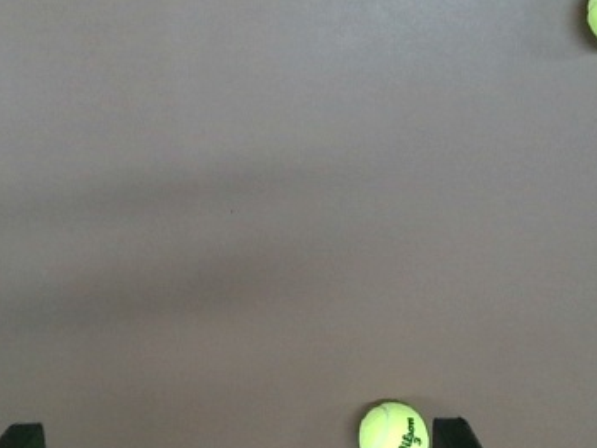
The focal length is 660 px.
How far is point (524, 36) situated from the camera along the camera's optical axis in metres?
0.600

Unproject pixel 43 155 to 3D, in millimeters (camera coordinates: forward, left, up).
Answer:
(637, 251, 68)

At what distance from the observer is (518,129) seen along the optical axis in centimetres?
62.0

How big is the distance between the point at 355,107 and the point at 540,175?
189 mm

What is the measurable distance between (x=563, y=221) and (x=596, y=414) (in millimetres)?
209

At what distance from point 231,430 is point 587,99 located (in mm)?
485

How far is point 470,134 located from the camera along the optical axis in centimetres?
62.2

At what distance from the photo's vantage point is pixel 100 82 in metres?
0.618

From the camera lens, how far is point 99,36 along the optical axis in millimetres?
608

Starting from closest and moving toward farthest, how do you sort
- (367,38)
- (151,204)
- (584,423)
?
(367,38), (151,204), (584,423)

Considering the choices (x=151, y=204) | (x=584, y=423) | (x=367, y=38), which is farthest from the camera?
(x=584, y=423)

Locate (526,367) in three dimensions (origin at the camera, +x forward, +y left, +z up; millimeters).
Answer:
(676, -231, -145)

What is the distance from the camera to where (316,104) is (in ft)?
2.031

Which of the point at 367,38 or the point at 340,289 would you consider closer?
the point at 367,38

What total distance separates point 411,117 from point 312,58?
0.108 metres

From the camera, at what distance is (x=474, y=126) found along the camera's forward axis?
0.620 m

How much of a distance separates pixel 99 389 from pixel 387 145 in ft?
1.287

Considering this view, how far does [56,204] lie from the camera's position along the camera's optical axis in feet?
2.127

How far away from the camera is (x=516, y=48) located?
0.602m

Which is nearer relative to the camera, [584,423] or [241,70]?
[241,70]

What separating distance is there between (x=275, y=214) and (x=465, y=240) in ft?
0.614

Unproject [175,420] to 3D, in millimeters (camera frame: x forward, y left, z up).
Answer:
(700, 130, -206)
